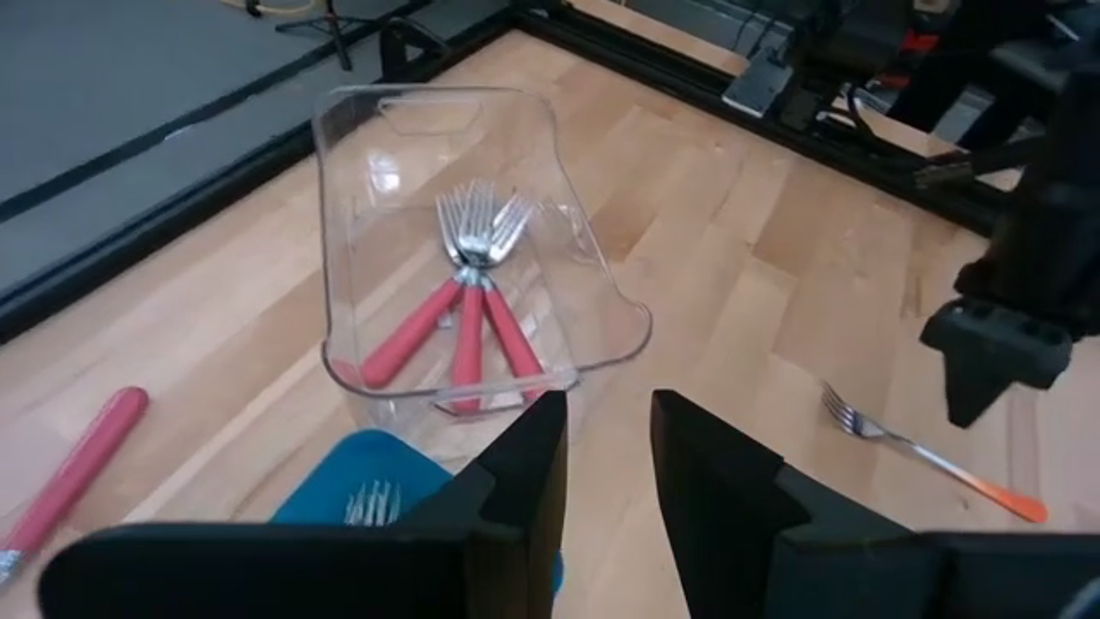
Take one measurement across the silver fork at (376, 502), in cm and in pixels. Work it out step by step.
Physical span ~ 2.7 cm
Edge pixels: (348, 502), (399, 502)
Apparent span = 399 - 348 = 51 px
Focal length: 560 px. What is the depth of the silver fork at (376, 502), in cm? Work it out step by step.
Depth = focal length * physical span / apparent span = 560 * 2.7 / 51 = 29.6 cm
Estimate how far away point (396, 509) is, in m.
0.305
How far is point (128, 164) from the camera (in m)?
1.625
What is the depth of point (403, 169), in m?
0.458
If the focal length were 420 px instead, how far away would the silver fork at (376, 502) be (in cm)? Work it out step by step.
Depth = focal length * physical span / apparent span = 420 * 2.7 / 51 = 22.2 cm
